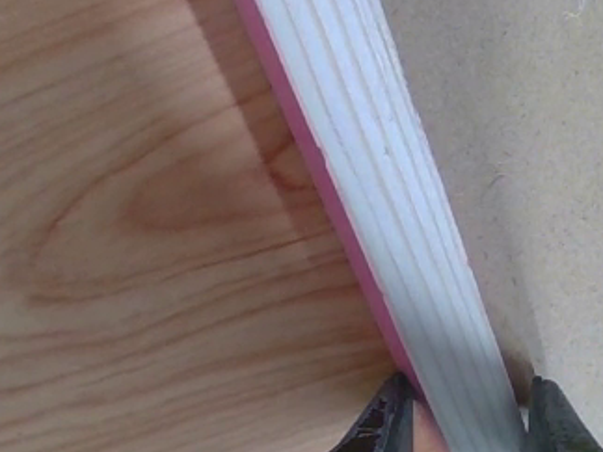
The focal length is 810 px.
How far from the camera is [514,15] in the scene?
0.118 m

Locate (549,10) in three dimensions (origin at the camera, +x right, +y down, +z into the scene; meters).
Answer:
(0.037, -0.033, 0.119)

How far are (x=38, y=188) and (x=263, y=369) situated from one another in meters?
0.045

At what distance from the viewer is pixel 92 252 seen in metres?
0.125

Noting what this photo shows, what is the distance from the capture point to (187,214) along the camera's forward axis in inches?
4.97

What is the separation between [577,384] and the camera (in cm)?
15.1

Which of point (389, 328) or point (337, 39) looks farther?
point (389, 328)

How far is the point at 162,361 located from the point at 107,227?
0.96 inches

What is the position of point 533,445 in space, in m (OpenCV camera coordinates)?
(0.038, 0.036, 0.125)

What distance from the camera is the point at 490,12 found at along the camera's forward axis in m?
0.117

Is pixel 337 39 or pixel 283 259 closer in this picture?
pixel 337 39

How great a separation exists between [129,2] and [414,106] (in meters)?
0.040

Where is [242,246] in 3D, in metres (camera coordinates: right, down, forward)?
(-0.008, 0.003, 0.130)

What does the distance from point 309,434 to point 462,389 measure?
0.097 ft

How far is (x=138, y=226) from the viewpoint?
0.410 feet

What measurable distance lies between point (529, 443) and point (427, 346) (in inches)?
0.98

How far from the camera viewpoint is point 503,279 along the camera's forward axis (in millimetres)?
136

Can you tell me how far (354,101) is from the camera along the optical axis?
0.115 m

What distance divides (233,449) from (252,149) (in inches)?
2.15

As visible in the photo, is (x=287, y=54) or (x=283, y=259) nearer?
(x=287, y=54)

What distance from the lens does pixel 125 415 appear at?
137 mm
